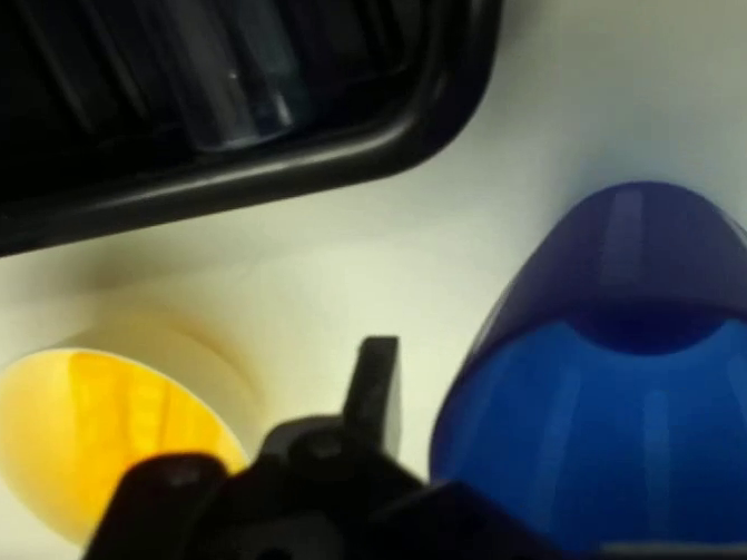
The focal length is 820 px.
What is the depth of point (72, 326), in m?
0.259
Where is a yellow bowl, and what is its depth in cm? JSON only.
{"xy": [126, 396], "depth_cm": 23.9}
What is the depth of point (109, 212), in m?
0.197
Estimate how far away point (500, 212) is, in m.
0.214
